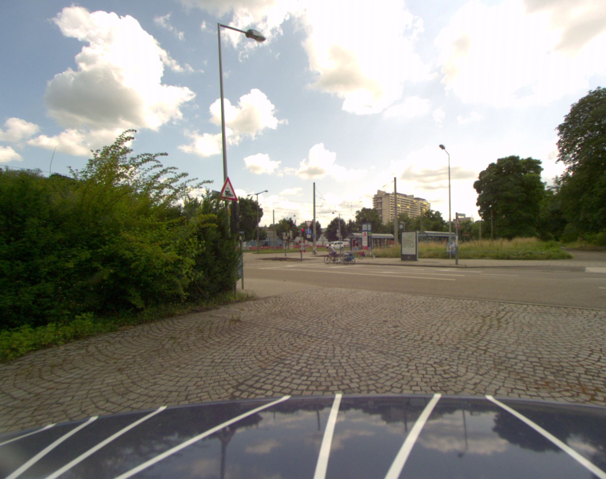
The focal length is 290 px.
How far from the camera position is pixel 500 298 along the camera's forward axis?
792 cm

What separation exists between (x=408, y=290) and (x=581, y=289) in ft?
18.5

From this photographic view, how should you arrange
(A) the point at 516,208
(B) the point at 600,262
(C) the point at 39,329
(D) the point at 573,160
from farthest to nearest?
(A) the point at 516,208
(D) the point at 573,160
(B) the point at 600,262
(C) the point at 39,329

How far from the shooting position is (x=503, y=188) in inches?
2166

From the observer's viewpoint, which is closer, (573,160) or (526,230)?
(573,160)

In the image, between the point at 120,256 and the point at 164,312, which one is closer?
the point at 120,256

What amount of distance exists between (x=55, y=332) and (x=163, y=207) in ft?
11.1

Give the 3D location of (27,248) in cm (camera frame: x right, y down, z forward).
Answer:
(-436, 16, 531)

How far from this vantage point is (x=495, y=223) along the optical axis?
59001 millimetres

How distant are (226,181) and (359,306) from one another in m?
5.51

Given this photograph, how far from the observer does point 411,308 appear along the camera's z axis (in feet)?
23.5

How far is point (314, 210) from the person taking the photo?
144 ft

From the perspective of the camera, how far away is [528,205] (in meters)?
58.3

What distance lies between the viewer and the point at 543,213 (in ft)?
199

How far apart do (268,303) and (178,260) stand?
2638 millimetres

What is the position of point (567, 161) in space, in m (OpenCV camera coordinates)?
(32.76, -9.69, 32.55)

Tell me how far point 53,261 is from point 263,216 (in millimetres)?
60233

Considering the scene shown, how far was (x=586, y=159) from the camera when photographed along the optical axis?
95.9ft

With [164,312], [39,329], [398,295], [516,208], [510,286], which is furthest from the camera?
[516,208]

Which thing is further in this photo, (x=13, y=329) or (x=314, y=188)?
(x=314, y=188)

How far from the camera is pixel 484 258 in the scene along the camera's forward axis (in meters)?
20.4

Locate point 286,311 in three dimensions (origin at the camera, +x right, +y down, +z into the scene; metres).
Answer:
(-0.35, 1.81, 7.41)

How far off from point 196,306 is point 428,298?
6484mm
